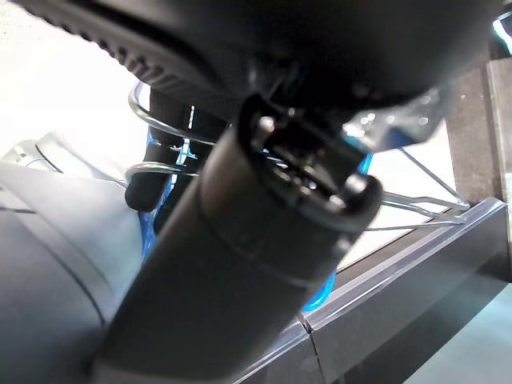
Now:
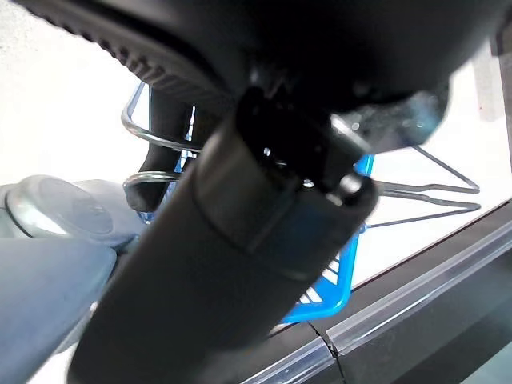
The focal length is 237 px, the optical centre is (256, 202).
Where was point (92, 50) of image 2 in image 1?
hidden
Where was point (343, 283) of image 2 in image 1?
hidden
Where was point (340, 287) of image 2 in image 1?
hidden
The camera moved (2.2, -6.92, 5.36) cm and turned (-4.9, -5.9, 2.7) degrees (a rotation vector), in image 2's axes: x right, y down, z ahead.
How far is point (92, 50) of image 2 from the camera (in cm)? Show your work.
Match in image 1: hidden, so can't triangulate
Depth by eye ≈ 38.3 cm
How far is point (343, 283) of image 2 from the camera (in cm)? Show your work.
Match in image 1: hidden, so can't triangulate
Depth by eye ≈ 32.6 cm
